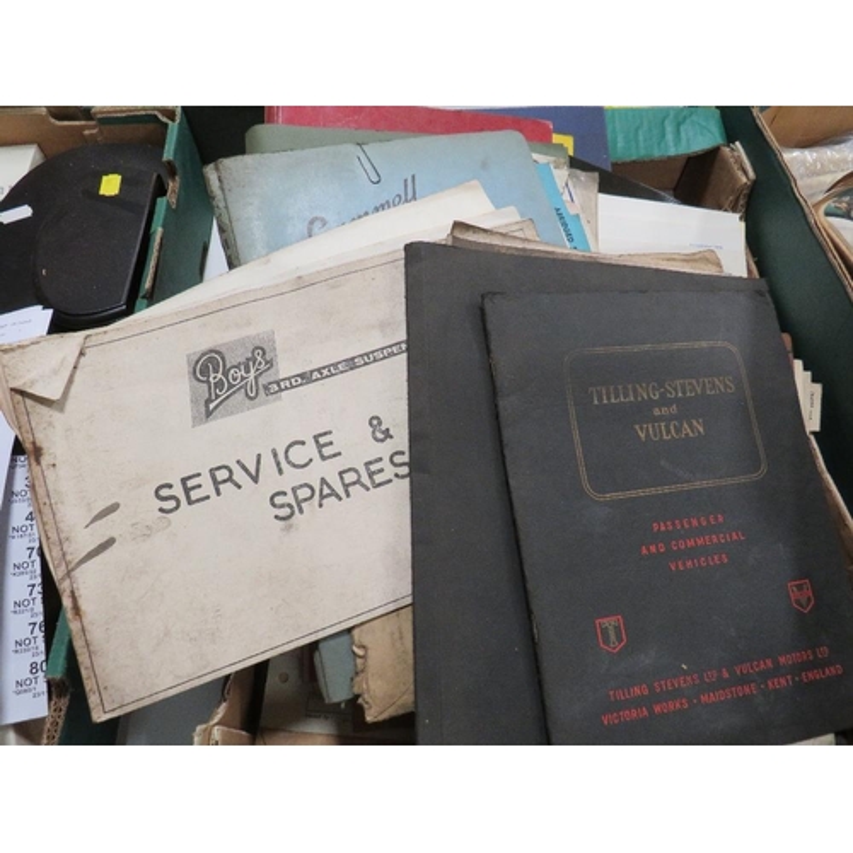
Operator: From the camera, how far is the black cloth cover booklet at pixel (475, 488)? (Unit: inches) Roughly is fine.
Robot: 22
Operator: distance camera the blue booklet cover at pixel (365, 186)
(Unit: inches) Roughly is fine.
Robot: 27
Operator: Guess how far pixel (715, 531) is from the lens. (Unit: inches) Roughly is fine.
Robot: 22
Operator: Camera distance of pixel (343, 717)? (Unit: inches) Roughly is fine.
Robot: 24
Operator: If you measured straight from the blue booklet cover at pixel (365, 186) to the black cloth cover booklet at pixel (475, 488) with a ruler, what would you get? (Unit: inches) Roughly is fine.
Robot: 10
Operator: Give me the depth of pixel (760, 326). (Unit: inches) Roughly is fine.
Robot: 25
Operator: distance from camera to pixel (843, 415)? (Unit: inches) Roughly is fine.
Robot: 26
